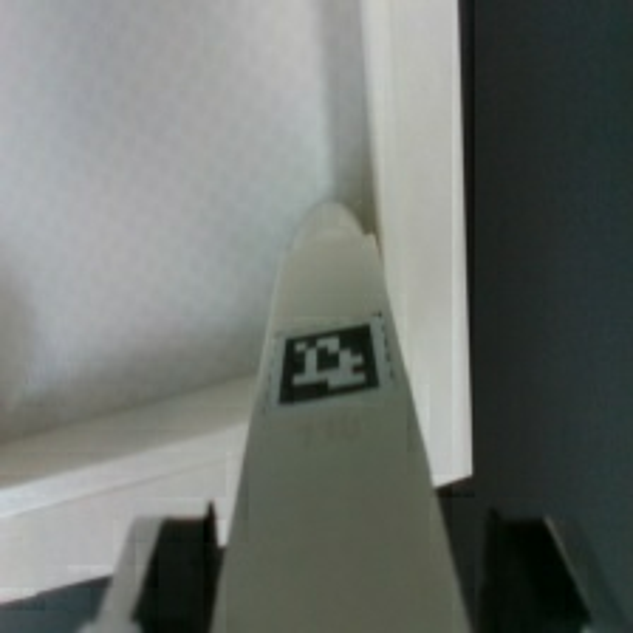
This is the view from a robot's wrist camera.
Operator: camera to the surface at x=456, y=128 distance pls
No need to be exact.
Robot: 14 cm
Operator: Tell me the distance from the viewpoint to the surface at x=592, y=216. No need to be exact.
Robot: 18 cm
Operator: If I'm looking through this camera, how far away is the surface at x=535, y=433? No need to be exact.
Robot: 20 cm
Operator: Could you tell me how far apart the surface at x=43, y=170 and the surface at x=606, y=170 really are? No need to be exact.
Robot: 22 cm
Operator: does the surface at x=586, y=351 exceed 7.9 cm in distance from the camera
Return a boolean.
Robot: True
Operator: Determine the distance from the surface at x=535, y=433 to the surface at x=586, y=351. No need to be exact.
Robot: 3 cm
